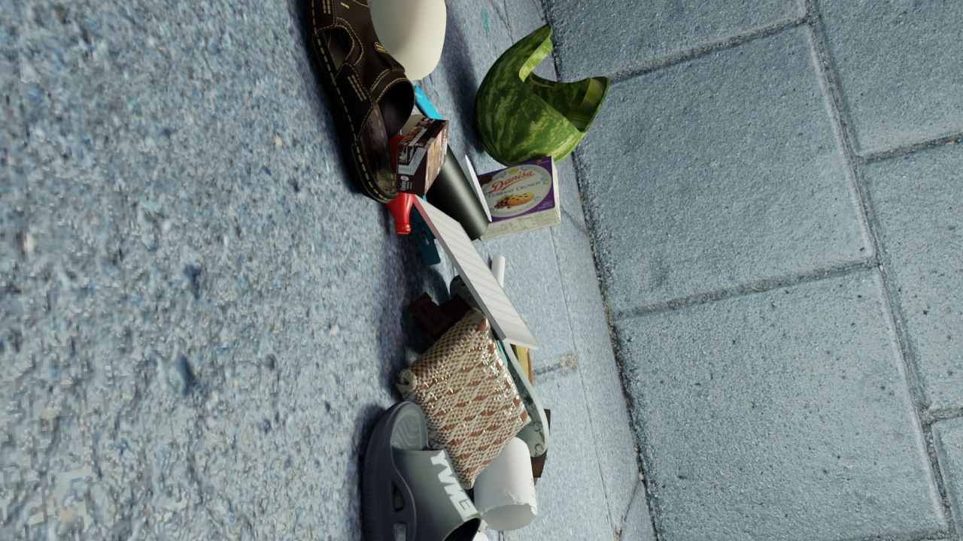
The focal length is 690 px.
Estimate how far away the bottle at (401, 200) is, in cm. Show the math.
Edge pixels: (402, 136), (398, 234)
Actual size parallel to the image plane: about 11.6 cm
Apparent size = sqrt((402 - 398)^2 + (234 - 136)^2) = 98 px
Distance = focal length * actual size / apparent size = 690 * 11.6 / 98 = 81.7 cm
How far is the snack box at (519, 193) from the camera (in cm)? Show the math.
Edge pixels: (551, 157), (482, 240)
Actual size parallel to the image plane: about 18.8 cm
Apparent size = sqrt((551 - 482)^2 + (240 - 157)^2) = 108 px
Distance = focal length * actual size / apparent size = 690 * 18.8 / 108 = 120.1 cm
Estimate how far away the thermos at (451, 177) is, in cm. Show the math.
Edge pixels: (409, 118), (477, 239)
Actual size parallel to the image plane: about 18.8 cm
Apparent size = sqrt((477 - 409)^2 + (239 - 118)^2) = 139 px
Distance = focal length * actual size / apparent size = 690 * 18.8 / 139 = 93.3 cm
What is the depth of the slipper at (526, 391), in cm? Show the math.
Edge pixels: (459, 276), (543, 455)
Actual size parallel to the image plane: about 26.8 cm
Apparent size = sqrt((543 - 459)^2 + (455 - 276)^2) = 198 px
Distance = focal length * actual size / apparent size = 690 * 26.8 / 198 = 93.4 cm
